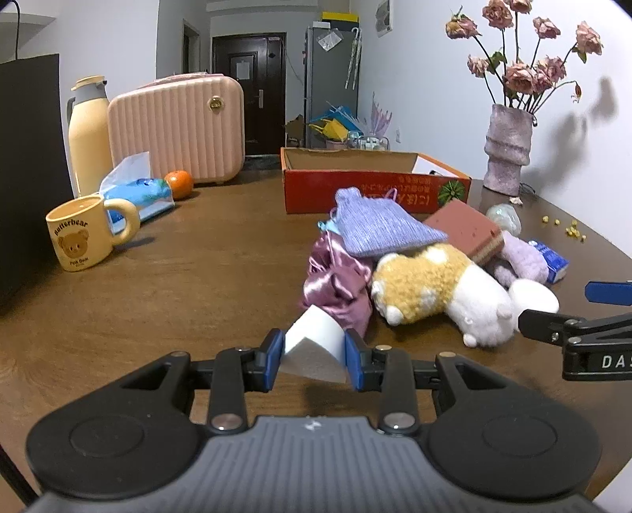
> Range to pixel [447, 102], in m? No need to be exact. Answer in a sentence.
Along the camera's viewing axis, pixel [447, 102] is 1.21 m out.
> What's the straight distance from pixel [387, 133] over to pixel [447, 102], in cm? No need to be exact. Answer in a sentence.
Pixel [387, 133] and pixel [447, 102] sit about 88 cm from each other.
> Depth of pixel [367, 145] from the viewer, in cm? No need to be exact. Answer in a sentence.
From the viewpoint of this photo, pixel [367, 145] is 194 cm away.
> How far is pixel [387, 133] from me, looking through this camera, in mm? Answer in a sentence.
The distance between the lens and pixel [387, 133] is 2061 mm.
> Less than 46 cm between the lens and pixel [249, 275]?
yes
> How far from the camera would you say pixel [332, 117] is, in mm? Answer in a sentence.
Looking through the camera, pixel [332, 117] is about 2586 mm away.
